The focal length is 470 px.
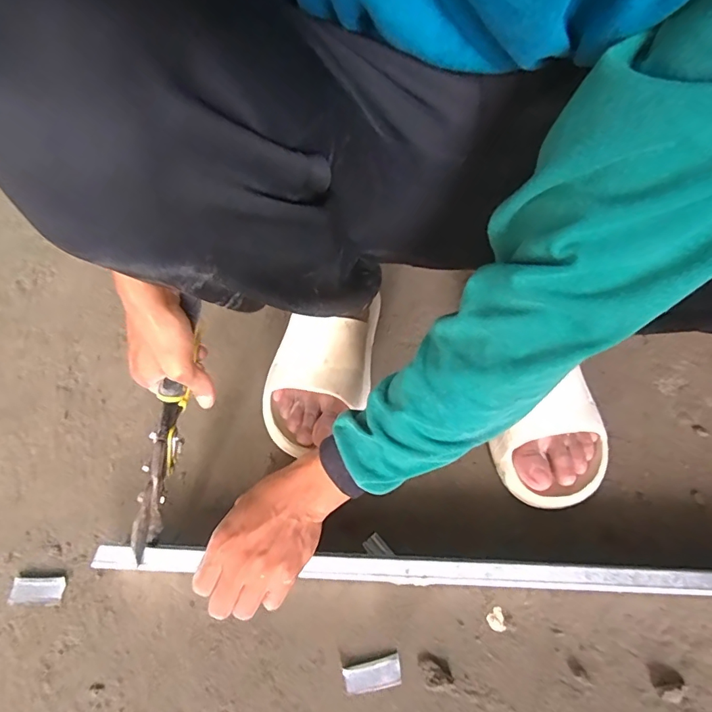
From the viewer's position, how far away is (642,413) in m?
0.524

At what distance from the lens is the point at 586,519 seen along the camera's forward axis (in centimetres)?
45.7

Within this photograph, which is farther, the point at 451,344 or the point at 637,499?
the point at 637,499

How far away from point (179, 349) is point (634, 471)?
46.7 cm

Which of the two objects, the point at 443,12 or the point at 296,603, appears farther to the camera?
the point at 296,603

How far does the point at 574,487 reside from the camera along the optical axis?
451 millimetres

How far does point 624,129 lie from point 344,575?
35.6 centimetres

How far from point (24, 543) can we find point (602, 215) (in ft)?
1.785

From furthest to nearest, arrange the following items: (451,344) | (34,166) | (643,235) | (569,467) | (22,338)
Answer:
(22,338) > (569,467) > (451,344) > (643,235) > (34,166)

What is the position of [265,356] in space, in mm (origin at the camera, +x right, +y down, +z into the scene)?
(-108, 1, 561)

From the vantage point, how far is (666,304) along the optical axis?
0.718ft

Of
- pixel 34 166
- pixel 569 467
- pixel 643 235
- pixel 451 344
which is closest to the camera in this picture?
pixel 34 166

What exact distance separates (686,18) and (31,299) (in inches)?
27.70

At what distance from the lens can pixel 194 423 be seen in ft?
1.683

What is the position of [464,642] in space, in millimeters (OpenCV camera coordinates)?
(94, 247, 401)

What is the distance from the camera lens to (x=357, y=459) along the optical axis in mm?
353

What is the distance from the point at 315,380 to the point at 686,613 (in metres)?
0.393

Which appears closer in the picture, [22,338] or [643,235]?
[643,235]

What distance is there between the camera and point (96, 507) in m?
0.467

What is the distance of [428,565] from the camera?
389 millimetres

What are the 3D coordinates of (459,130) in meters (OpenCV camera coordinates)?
(0.069, -0.149, 0.311)

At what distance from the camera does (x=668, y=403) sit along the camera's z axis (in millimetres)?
535

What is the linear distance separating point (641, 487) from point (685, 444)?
0.271ft
